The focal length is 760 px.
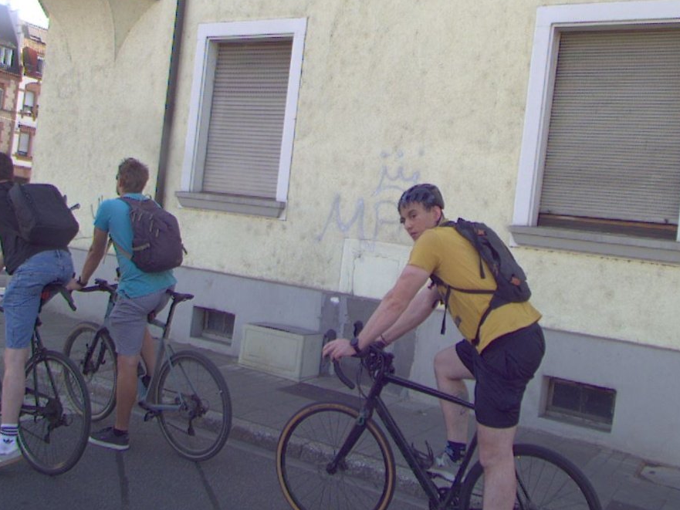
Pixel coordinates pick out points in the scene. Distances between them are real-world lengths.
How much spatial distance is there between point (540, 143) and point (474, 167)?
65 centimetres

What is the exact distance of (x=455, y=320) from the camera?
3800 mm

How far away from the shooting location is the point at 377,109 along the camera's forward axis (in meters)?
7.61

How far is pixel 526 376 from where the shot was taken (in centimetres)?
352

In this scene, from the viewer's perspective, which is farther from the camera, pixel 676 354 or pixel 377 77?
pixel 377 77

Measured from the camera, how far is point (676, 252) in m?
6.07

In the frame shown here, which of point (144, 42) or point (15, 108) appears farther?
point (15, 108)

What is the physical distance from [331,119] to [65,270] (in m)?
4.03

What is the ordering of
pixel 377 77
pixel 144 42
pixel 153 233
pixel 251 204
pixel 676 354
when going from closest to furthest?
pixel 153 233 → pixel 676 354 → pixel 377 77 → pixel 251 204 → pixel 144 42

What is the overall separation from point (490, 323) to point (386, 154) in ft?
13.7

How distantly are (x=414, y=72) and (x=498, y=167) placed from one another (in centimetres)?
126

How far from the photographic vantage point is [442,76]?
7.26 m

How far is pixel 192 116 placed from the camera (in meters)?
8.85

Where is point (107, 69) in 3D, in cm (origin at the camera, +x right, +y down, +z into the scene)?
(-295, -226, 959)

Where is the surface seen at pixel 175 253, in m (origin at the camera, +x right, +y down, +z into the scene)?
(-1.08, -0.01, 4.97)

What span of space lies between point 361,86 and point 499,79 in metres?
1.44

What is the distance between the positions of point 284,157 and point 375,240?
141cm

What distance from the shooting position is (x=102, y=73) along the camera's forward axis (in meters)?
9.69

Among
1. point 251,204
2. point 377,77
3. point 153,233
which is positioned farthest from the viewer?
point 251,204

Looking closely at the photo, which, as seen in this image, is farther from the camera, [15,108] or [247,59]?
[15,108]

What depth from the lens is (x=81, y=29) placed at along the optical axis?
31.8 ft

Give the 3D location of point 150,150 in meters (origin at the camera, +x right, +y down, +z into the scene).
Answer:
(-2.29, -1.22, 9.18)

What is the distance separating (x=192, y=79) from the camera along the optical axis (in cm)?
885
